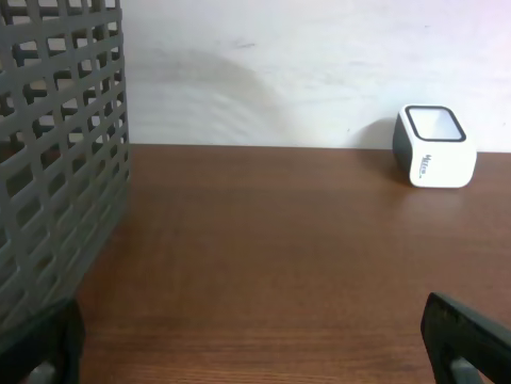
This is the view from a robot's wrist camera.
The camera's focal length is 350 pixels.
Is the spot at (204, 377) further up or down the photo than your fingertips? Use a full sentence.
The spot at (204, 377) is further down in the photo.

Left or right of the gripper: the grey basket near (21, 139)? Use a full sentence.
Relative to the end effector, the grey basket falls on the left.

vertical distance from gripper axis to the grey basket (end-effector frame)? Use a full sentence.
In the wrist view, the vertical jog that puts the tool tip in line with the grey basket is 0.8cm up.

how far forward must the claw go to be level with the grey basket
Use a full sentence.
Along the tool axis, the grey basket sits beyond the tool tip by 14.0cm.

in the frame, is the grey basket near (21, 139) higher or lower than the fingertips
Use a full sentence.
In the frame, the grey basket near (21, 139) appears higher than the fingertips.

